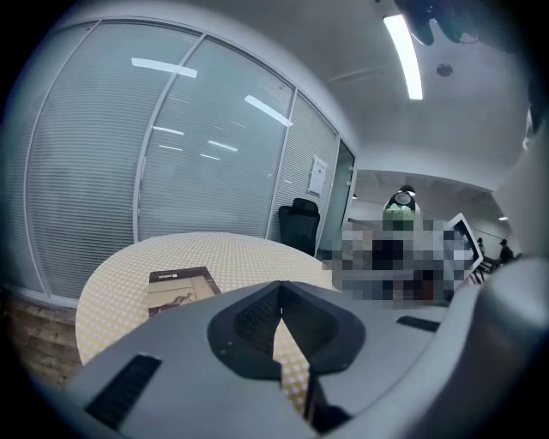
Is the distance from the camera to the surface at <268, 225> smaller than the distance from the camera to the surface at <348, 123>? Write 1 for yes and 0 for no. 1
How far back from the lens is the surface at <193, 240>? 64.8 cm
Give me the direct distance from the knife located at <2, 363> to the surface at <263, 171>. I can't answer that: there isn't a knife in the photo.
